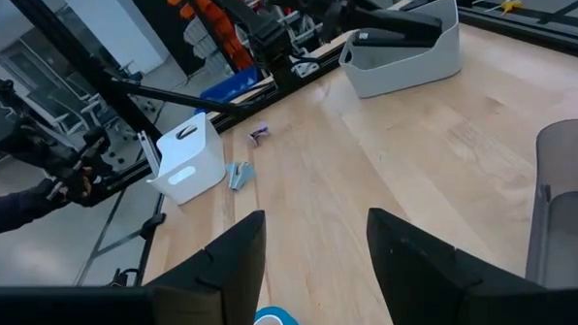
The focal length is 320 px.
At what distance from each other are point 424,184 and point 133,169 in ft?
2.502

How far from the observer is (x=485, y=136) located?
1.301 feet

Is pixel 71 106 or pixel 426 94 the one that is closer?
pixel 426 94

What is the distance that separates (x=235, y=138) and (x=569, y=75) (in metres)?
0.596

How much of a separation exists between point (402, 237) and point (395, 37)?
1.858 ft

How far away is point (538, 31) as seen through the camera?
1.574ft

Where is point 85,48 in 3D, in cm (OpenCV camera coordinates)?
(-42.6, -23.8, 64.9)

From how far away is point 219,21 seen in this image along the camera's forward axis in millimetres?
2709

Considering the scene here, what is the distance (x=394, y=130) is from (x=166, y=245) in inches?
17.23

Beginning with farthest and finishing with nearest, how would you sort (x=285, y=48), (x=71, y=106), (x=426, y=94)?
(x=71, y=106), (x=285, y=48), (x=426, y=94)

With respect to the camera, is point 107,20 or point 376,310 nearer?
point 376,310

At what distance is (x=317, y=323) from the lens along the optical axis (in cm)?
32.4

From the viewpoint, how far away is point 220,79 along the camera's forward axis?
121.45 inches

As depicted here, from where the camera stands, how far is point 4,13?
3.751 m

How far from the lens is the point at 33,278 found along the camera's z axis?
2507 millimetres

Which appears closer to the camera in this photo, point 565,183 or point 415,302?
point 415,302

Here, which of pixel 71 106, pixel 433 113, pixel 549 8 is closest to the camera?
pixel 433 113

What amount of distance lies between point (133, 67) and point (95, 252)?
10.710 ft

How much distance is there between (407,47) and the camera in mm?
576

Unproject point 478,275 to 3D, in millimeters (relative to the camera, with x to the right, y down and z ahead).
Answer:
(38, 22, 62)

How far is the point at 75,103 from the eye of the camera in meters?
3.828

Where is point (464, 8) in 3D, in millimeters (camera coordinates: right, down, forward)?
(361, -318, 651)

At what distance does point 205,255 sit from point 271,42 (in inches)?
26.81
